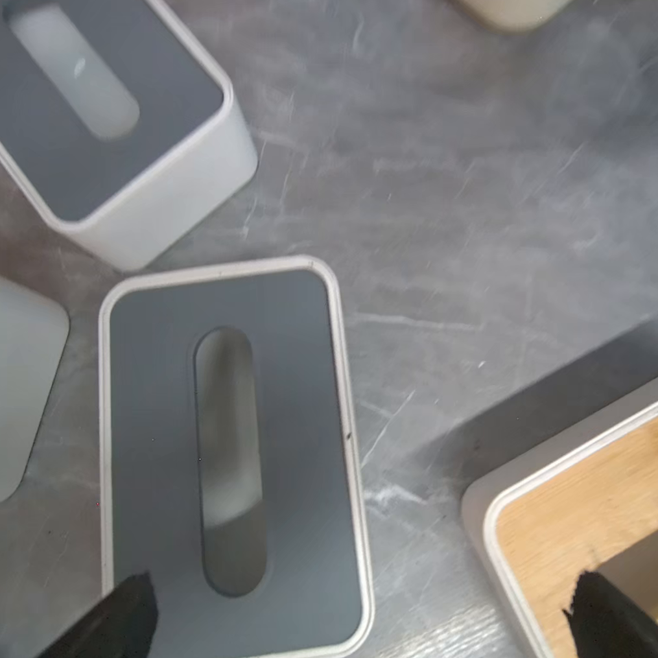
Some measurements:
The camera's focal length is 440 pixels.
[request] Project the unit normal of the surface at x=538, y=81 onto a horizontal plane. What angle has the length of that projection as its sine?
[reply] Roughly 0°.
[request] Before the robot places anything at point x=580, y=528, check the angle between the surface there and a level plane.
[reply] Roughly 1°.
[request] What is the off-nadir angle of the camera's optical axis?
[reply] Roughly 15°.
